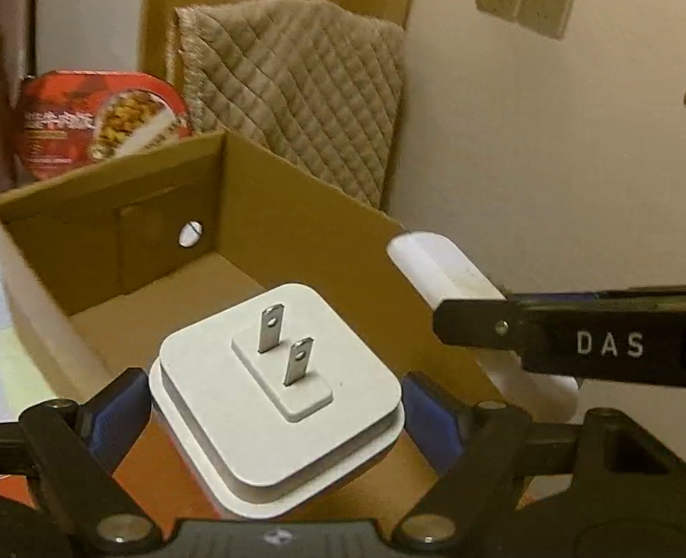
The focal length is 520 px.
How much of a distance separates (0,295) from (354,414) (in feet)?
1.280

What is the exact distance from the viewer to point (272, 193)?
0.414 meters

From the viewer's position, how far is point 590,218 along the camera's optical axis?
0.747 meters

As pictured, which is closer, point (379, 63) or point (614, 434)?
point (614, 434)

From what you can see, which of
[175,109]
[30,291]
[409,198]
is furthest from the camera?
[409,198]

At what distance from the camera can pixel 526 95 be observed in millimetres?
765

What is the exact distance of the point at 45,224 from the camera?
320 mm

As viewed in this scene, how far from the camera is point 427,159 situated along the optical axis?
953 mm

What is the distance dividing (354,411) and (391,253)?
0.122 meters

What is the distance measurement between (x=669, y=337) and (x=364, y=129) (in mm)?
786

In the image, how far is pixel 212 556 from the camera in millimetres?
56

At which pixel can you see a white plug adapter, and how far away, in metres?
[285, 389], 0.128 metres

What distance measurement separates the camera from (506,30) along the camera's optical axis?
2.454 ft

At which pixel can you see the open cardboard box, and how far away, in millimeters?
(180, 201), 419 millimeters

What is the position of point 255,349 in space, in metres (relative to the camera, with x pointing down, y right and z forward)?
(0.019, -0.023, 0.136)

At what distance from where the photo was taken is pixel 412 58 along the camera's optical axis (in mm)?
903

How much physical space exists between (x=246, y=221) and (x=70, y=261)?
0.514 ft

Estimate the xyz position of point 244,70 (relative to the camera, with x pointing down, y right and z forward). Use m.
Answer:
(-0.284, -0.130, 0.658)

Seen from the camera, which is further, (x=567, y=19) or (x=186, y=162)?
(x=567, y=19)
